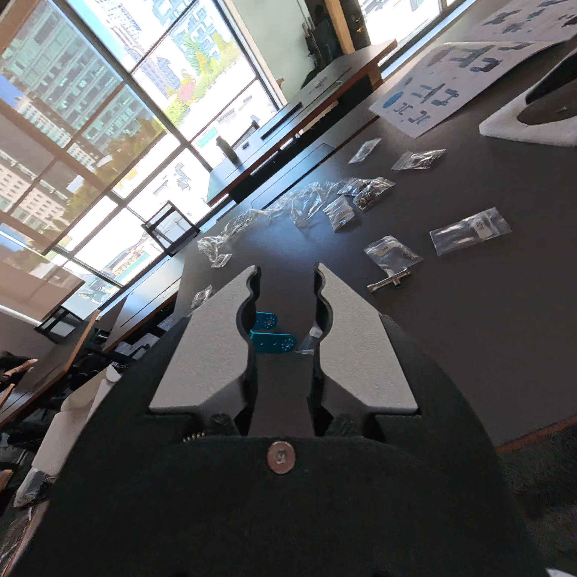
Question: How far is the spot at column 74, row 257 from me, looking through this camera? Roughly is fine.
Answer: 3.6 meters

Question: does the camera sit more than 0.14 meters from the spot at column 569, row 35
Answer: yes

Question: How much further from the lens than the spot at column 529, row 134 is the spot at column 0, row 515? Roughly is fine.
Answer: 1.1 meters

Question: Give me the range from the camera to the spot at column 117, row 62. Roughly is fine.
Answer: 2.5 meters

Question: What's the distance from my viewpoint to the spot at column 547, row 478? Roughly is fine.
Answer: 0.8 meters

